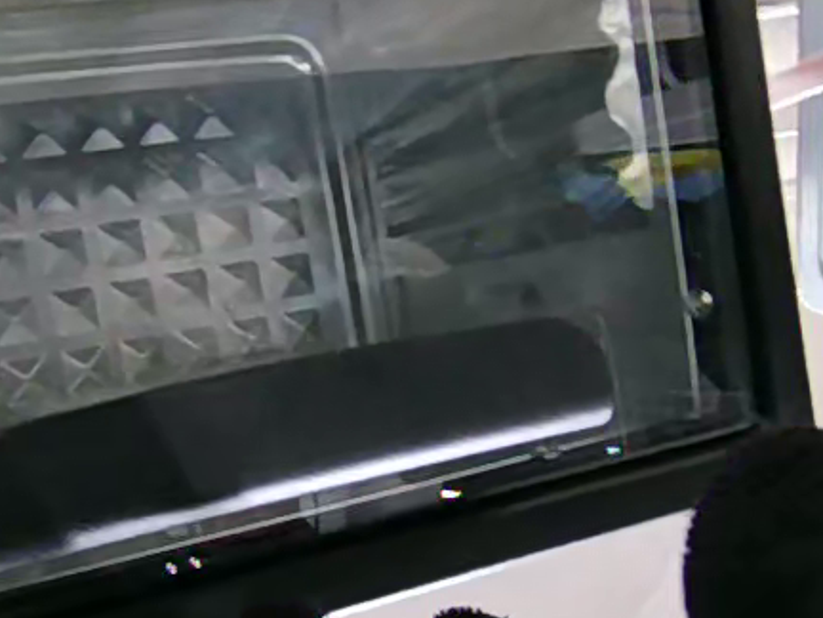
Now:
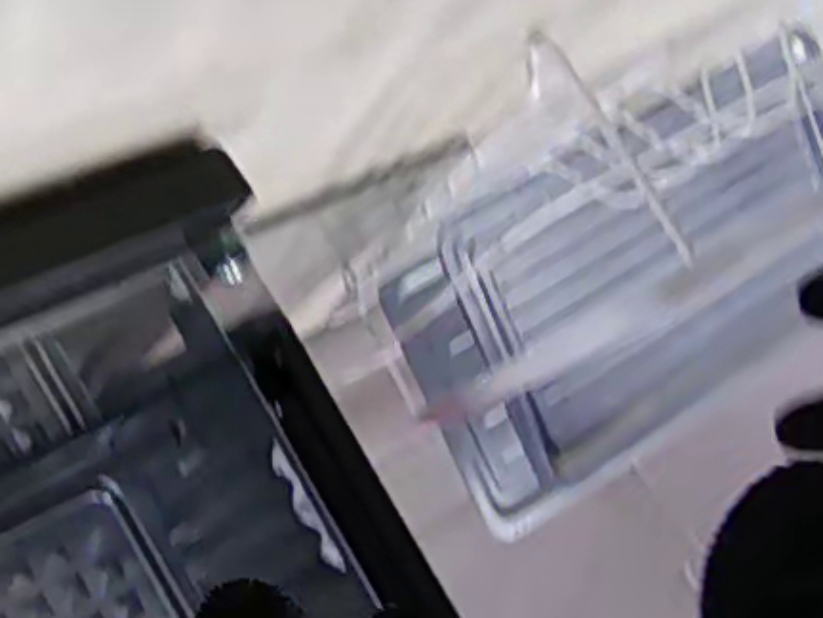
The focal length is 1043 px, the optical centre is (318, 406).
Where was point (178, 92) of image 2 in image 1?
out of view
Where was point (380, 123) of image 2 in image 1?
out of view
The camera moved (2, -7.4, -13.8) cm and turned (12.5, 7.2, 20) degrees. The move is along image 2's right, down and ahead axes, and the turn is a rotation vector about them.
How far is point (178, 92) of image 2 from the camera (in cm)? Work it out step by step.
Same point in image 1: out of view, so can't triangulate
Depth by eye ≈ 22.8 cm
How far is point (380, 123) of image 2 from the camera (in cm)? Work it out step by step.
Same point in image 1: out of view, so can't triangulate
Depth by eye ≈ 34.2 cm
